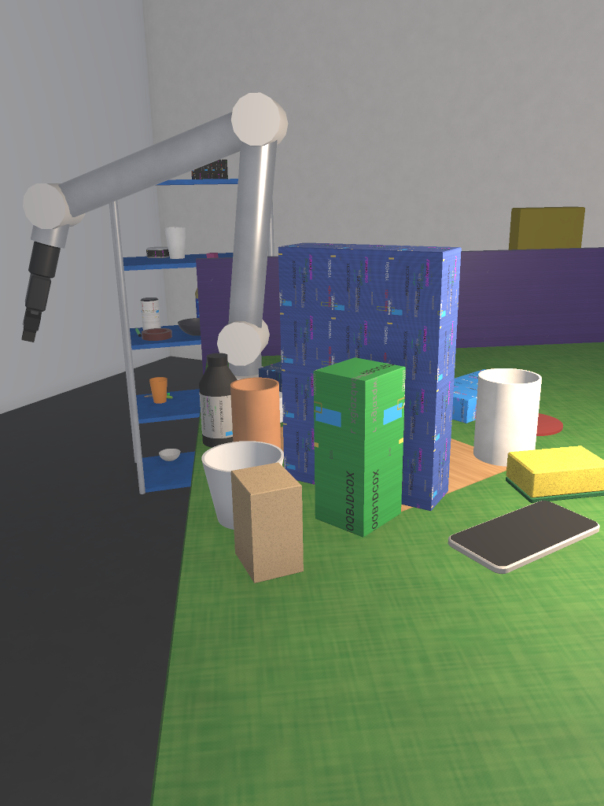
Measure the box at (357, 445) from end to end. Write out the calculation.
True size ≈ 19.0 cm
Endpoints: (354, 533), (360, 359)
Size in the image = √((360 - 354)² + (533 - 359)²) = 174 px
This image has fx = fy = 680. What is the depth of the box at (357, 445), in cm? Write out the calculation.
Distance from the camera = focal length × true size / size in the image = 680 × 19.0 / 174 = 74.3 cm
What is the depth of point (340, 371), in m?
0.708
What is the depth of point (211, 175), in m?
2.395
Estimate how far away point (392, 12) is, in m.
3.248
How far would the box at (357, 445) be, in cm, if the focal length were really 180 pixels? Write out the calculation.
Distance from the camera = focal length × true size / size in the image = 180 × 19.0 / 174 = 19.7 cm
